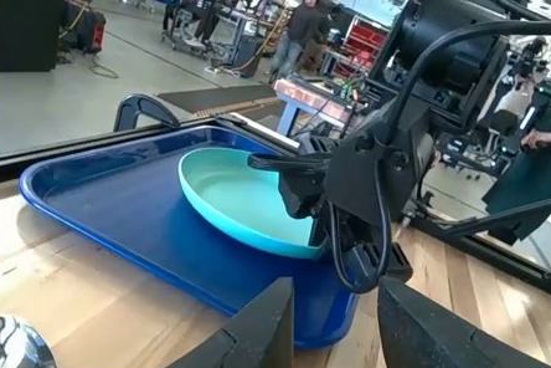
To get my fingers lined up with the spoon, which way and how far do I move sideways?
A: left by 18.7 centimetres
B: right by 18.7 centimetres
A
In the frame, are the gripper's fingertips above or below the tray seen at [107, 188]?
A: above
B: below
B
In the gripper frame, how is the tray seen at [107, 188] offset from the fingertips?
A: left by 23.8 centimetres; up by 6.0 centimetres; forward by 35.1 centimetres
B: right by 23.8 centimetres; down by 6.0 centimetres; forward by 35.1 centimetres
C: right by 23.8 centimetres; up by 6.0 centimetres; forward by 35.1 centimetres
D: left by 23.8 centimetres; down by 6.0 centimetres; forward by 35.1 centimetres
D
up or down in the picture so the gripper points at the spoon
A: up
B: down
B
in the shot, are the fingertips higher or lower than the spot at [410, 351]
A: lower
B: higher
B
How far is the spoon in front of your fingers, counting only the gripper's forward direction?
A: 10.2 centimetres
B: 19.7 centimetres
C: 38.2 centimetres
A
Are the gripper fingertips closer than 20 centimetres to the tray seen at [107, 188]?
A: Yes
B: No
B
